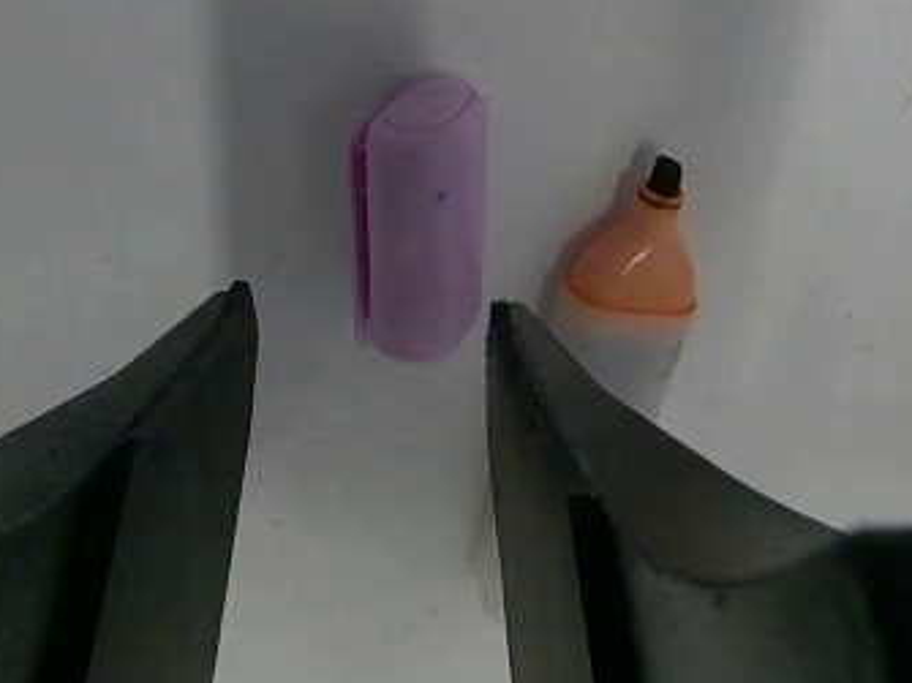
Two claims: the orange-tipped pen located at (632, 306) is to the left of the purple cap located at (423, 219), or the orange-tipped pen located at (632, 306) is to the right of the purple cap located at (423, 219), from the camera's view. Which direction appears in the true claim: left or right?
right
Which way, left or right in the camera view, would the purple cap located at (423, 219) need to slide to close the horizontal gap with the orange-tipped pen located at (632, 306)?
right
